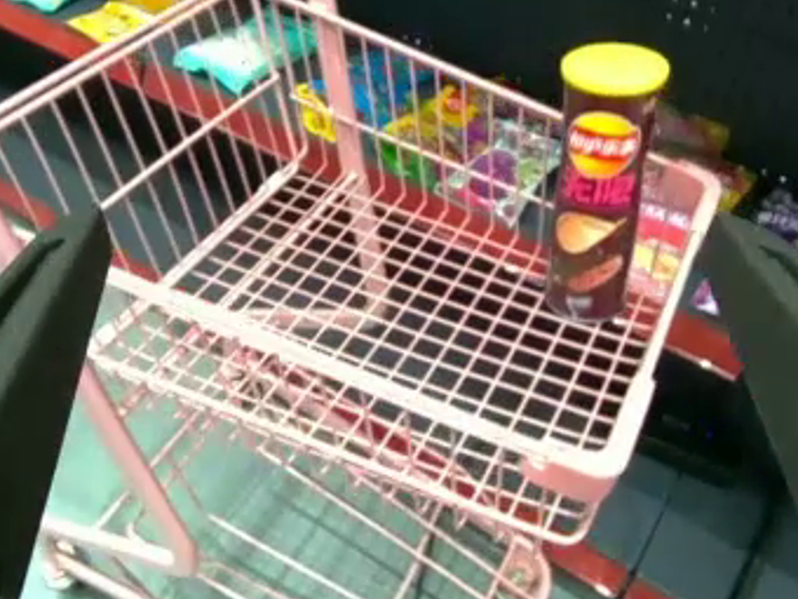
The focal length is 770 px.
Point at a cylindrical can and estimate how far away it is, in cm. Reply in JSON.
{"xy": [613, 71], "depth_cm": 50.0}
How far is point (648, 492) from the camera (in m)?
1.066
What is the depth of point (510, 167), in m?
0.888
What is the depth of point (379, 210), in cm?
89.2
